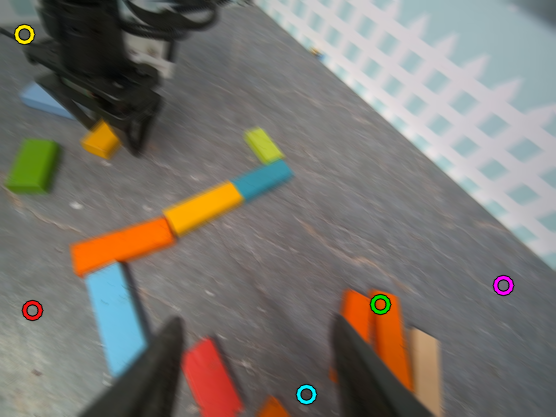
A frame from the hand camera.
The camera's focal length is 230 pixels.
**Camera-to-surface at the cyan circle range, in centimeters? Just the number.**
23.3

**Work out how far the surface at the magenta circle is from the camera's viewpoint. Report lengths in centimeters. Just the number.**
39.6

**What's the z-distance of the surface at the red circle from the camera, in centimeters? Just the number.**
18.9

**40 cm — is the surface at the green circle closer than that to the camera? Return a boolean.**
True

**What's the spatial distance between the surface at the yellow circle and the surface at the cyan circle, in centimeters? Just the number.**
61.1

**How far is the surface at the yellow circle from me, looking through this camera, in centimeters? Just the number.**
32.7

